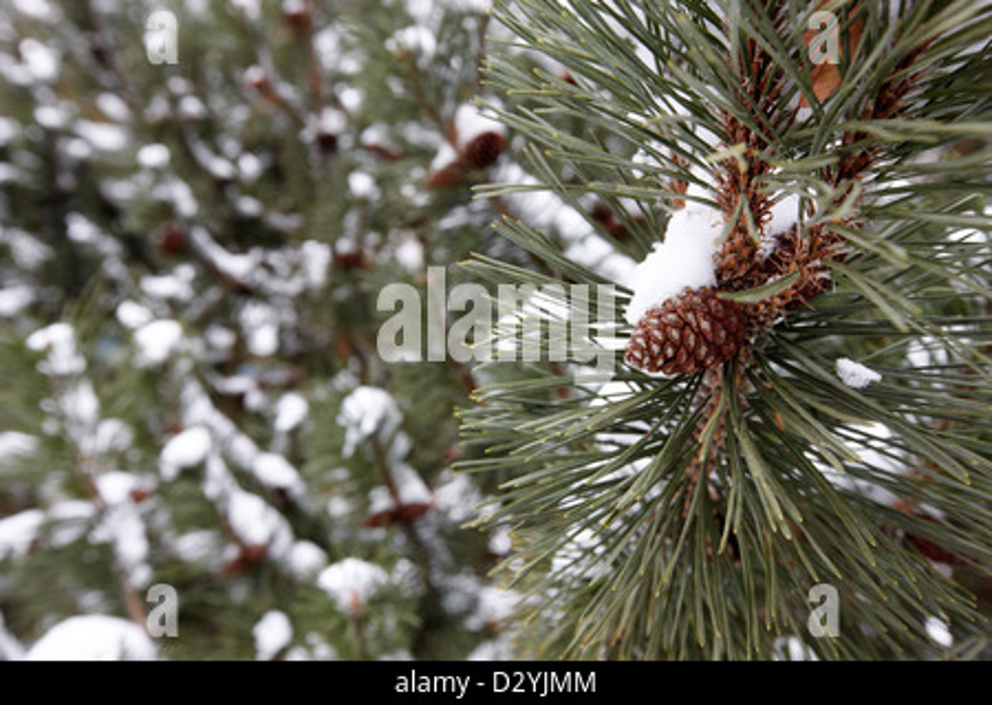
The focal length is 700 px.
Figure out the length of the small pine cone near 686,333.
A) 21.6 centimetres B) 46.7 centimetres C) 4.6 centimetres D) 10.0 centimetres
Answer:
C
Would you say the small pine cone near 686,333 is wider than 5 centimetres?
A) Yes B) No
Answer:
B
